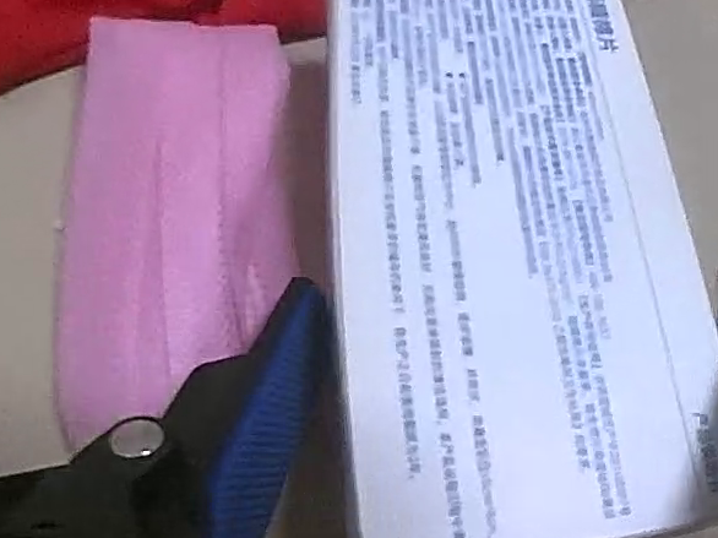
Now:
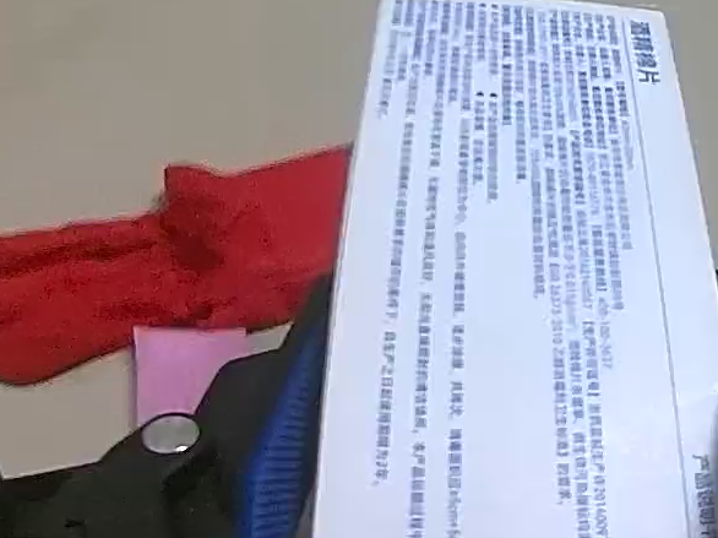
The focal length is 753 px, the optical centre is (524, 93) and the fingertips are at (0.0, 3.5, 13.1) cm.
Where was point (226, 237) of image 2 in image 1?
out of view
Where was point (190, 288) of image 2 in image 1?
out of view
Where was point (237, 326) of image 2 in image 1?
[257, 25]
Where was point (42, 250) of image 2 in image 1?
out of view
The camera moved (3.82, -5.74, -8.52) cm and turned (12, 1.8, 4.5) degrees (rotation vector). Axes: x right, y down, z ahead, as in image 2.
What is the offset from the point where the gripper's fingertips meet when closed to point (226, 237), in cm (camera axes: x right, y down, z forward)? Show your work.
In image 1: out of view, so can't triangulate
Depth by eye ≈ 25.2 cm
Right of the camera ≈ -10.7 cm
Down from the camera ≈ 5.2 cm
Offset = (right, down, depth) - fingertips = (-10.7, 5.2, 25.2) - (0.0, 3.5, 13.1) = (-10.7, 1.7, 12.1) cm
Between the fingers? no
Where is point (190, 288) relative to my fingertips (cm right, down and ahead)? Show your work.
In image 1: out of view, so can't triangulate
Depth by eye ≈ 23.4 cm
Right of the camera ≈ -11.4 cm
Down from the camera ≈ 6.7 cm
Offset = (right, down, depth) - fingertips = (-11.4, 6.7, 23.4) - (0.0, 3.5, 13.1) = (-11.4, 3.2, 10.3) cm
Between the fingers? no
